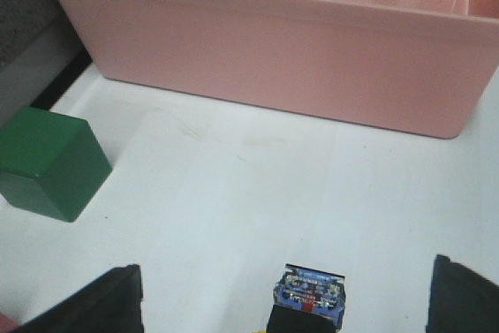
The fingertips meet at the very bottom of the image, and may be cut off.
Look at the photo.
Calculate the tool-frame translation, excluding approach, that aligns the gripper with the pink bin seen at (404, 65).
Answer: It's 7.9 cm right and 5.1 cm up.
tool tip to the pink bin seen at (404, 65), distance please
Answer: Estimated at 20.7 cm.
